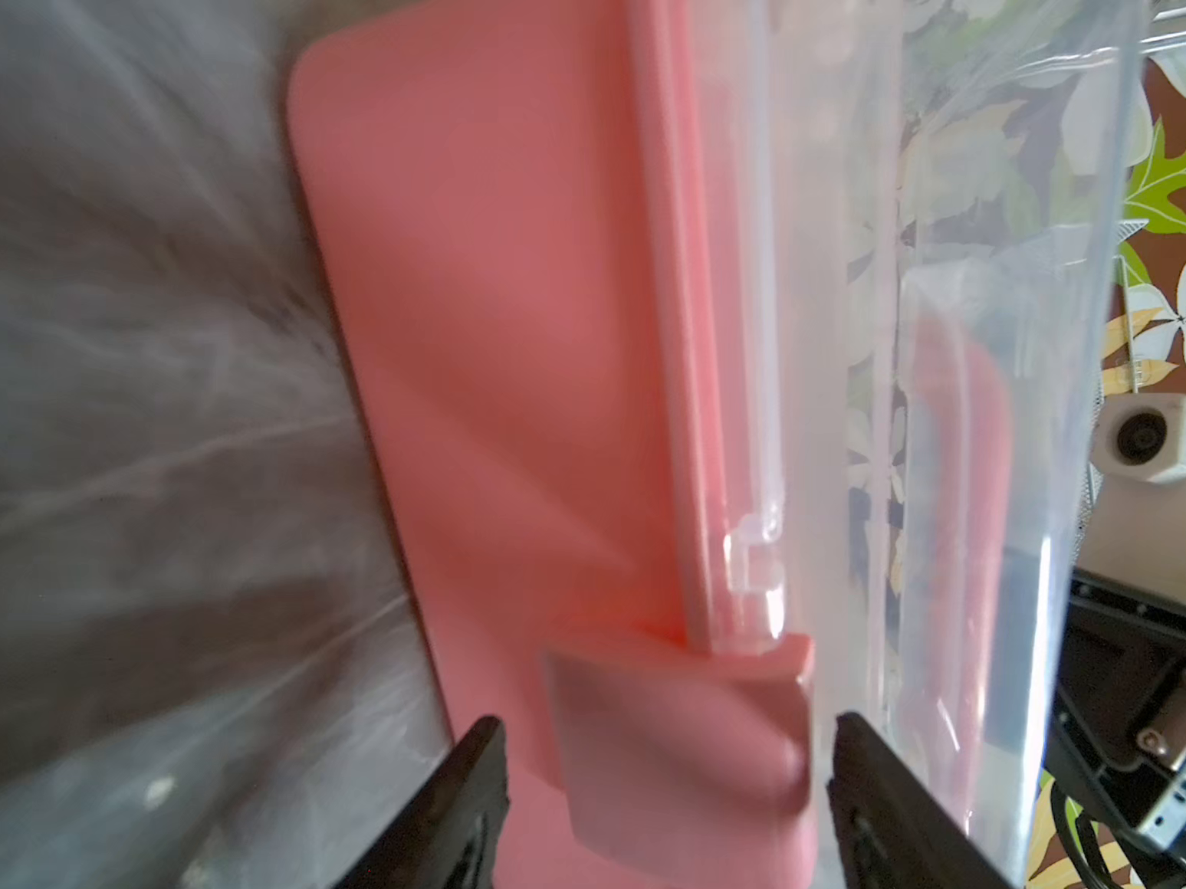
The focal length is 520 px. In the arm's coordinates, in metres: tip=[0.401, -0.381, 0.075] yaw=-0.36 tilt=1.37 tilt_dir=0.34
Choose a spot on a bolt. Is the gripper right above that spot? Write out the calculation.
Bolt: pixel (1153, 742)
Where the gripper would land: (656, 752)
Offset right in the image ≈ 0.088 m
Offset up in the image ≈ -0.015 m
Image right, in the arm's axes = (cos(yaw), sin(yaw)) = (cos(-0.36), sin(-0.36)) = (0.936, -0.352)
Image up, in the arm's axes = (-sin(yaw), cos(yaw)) = (0.352, 0.936)
Move = offset right × image right + offset up × image up = 0.088 × (0.936, -0.352) + (-0.015) × (0.352, 0.936) = (0.077, -0.045) m
Goal = tip + move = (0.401, -0.381) + (0.077, -0.045) = (0.478, -0.426) m
Length of the move = √(0.077² + (-0.045)²) = 0.089 m
Lined up (within 0.02 m)? 0.089 ≥ 0.02, so no
